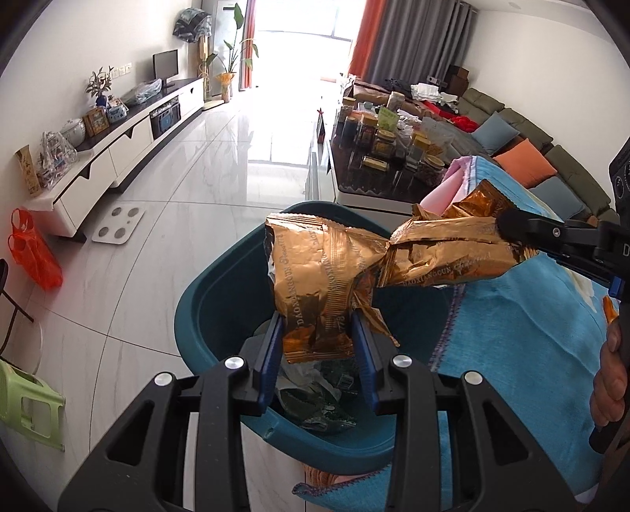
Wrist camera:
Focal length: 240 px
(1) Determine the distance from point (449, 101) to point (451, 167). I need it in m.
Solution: 2.708 meters
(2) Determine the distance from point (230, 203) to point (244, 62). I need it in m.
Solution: 2.508 meters
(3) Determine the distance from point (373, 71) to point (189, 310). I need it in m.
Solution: 3.633 meters
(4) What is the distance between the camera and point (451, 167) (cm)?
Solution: 38.8 centimeters
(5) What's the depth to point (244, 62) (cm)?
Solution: 230.6 centimeters
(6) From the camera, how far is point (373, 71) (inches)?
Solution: 101.7 inches
